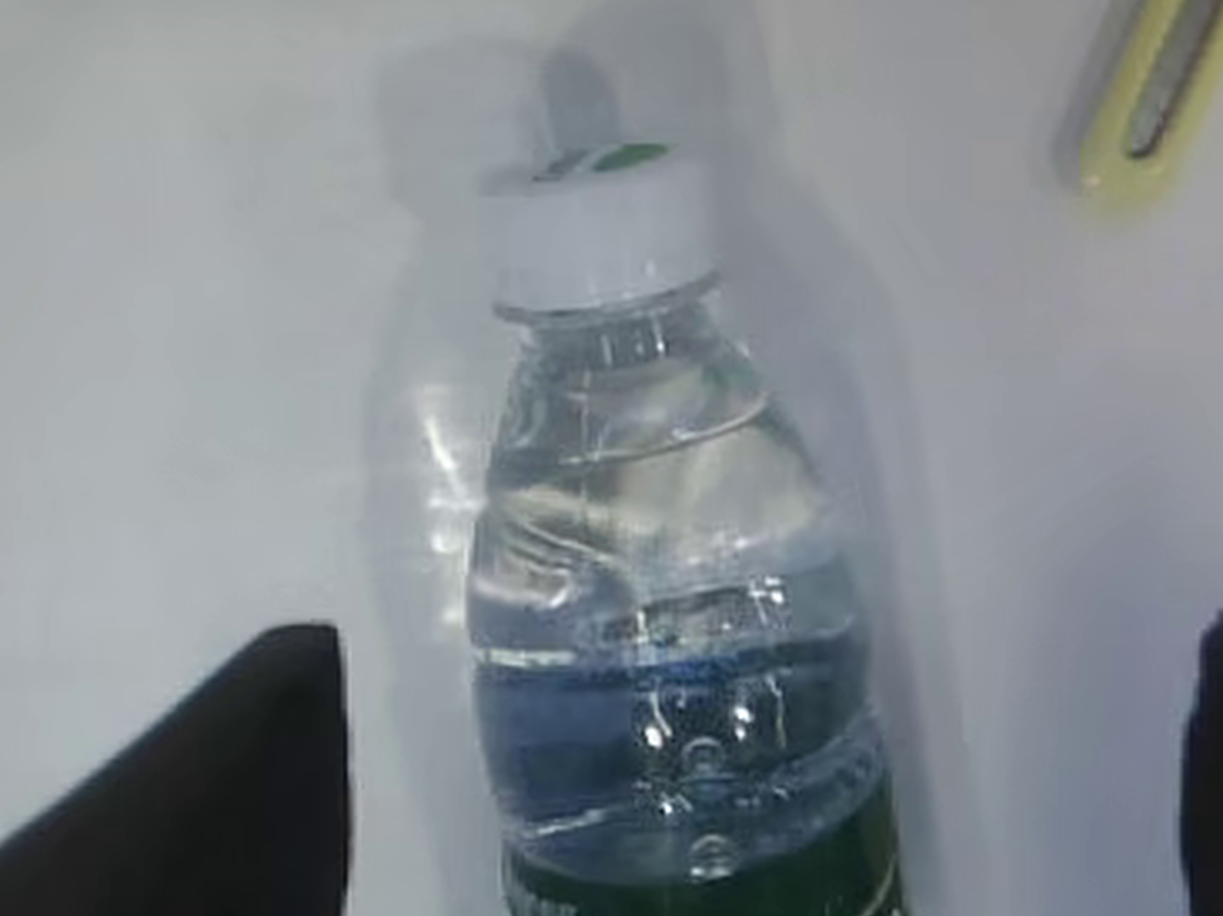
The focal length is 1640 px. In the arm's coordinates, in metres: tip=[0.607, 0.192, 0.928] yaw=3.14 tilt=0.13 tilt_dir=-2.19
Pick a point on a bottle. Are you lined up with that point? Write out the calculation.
Bottle: at (673, 693)
Going straight down, the gripper lands at: (704, 356)
Gap right in the picture ≈ -0.005 m
Gap up in the picture ≈ -0.044 m
Picture right, in the arm's axes = (cos(yaw), sin(yaw)) = (cos(3.14), sin(3.14)) = (-1.000, 0.002)
Picture up, in the arm's axes = (-sin(yaw), cos(yaw)) = (-0.002, -1.000)
Move = gap right × picture right + gap up × picture up = -0.005 × (-1.000, 0.002) + (-0.044) × (-0.002, -1.000) = (0.005, 0.044) m
Goal = tip + move = (0.607, 0.192) + (0.005, 0.044) = (0.612, 0.236) m
Length of the move = √(0.005² + 0.044²) = 0.044 m
Lined up (within 0.02 m)? 0.044 ≥ 0.02, so no
